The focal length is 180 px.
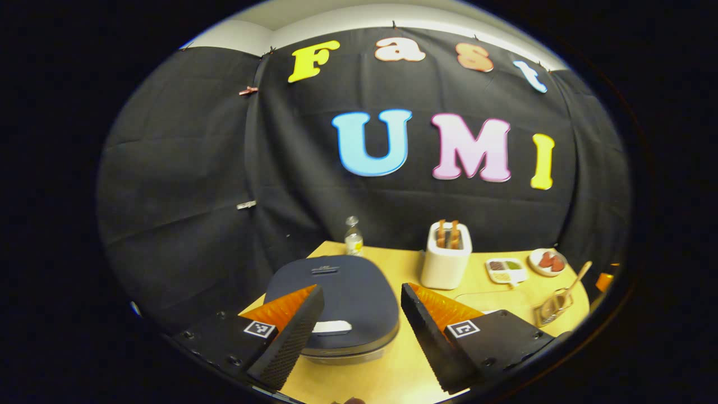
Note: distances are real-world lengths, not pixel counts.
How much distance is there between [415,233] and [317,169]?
0.52 m

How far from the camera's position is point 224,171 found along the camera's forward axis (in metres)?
0.67

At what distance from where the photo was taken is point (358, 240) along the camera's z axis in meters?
0.61

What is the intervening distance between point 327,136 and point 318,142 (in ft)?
0.17

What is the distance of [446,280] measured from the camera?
16.52 inches

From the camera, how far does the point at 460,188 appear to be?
62.0 cm

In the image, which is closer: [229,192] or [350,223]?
[350,223]

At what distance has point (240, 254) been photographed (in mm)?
745

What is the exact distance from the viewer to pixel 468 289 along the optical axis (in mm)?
418

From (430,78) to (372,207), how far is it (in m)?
0.68

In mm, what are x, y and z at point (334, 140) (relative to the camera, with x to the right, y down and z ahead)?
(-106, -313, 717)

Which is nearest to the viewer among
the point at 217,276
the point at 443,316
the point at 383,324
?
the point at 443,316

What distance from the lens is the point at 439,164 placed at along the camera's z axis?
62.4 cm

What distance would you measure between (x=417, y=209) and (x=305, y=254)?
0.64 meters

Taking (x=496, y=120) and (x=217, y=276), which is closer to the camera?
(x=496, y=120)

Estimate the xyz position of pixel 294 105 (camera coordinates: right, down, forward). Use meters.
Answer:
(-0.320, -0.559, 0.720)

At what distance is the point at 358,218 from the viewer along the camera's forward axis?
30.14 inches

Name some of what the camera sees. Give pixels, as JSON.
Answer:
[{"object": "closed cooker", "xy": [336, 303]}]
